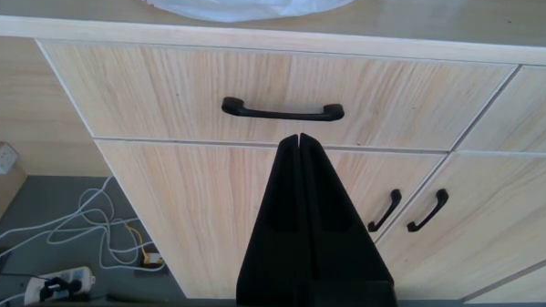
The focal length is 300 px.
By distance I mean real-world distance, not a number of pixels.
Q1. Say how far point (364, 208) is from point (190, 105). A rough figure will do. Tell me briefly.
A1. The 3D distance between point (364, 208) and point (190, 105) comes to 12 inches.

Q2. Say how far point (343, 166) is from point (203, 83). A rough figure will do. Tell me briefly.
A2. The 3D distance between point (343, 166) and point (203, 83) comes to 7 inches.

Q3. Say how far point (152, 171) is from point (364, 206). A rough figure will do. Tell me briefly.
A3. The 3D distance between point (152, 171) and point (364, 206) comes to 12 inches.

Q4. What's the range from the camera to point (409, 174)? A rough figure will do. Tell me briefly.
A4. Point (409, 174) lies at roughly 15 inches from the camera.

Q5. Let me know the depth of point (343, 166). A rough figure will do. Answer in a sentence.
A5. The distance between the camera and point (343, 166) comes out to 14 inches.

Q6. Check if point (190, 105) is closer to camera than point (152, 171). True or false?
A6. true

Q7. distance camera point (203, 83)
A rough figure will do. Answer in a sentence.
A7. Seen from the camera, point (203, 83) lies at a depth of 10 inches.

